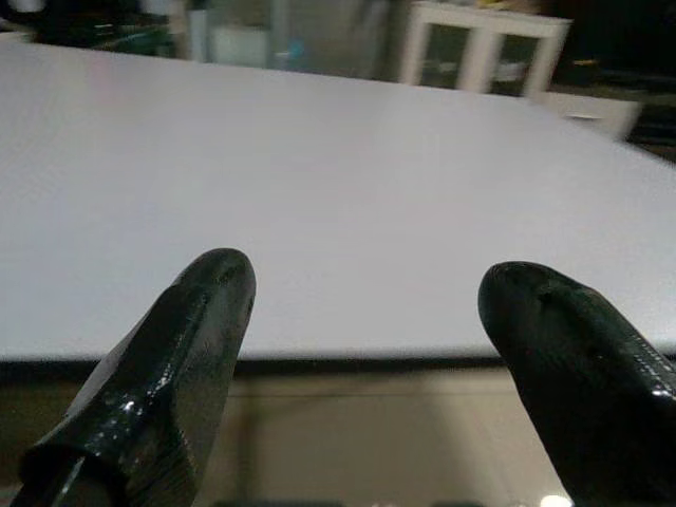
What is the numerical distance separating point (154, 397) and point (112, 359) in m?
0.011

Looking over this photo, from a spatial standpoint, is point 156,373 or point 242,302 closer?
point 156,373

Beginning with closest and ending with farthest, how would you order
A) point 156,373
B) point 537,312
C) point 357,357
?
point 156,373, point 537,312, point 357,357

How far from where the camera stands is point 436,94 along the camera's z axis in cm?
83.5

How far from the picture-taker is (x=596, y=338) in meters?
0.067

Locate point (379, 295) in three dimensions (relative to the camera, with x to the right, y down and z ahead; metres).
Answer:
(0.024, 0.027, 0.245)

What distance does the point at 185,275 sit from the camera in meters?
0.081

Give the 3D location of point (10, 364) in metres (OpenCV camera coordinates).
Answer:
(-0.138, 0.049, 0.178)

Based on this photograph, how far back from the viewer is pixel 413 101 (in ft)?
2.491

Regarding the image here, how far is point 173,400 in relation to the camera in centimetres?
5.9

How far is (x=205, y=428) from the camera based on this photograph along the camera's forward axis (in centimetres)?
7.0

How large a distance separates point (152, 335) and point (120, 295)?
0.576ft

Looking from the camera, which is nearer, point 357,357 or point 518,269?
point 518,269

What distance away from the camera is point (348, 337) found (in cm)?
21.3

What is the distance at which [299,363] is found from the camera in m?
0.201

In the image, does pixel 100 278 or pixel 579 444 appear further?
pixel 100 278

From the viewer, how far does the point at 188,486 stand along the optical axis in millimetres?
67

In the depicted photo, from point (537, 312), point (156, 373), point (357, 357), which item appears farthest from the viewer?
point (357, 357)

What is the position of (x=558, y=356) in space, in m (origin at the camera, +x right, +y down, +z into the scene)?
(0.038, 0.019, 0.074)

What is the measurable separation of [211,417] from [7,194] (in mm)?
304

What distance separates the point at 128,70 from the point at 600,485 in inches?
35.58

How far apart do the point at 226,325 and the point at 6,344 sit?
0.526ft

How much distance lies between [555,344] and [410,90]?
83.8 cm
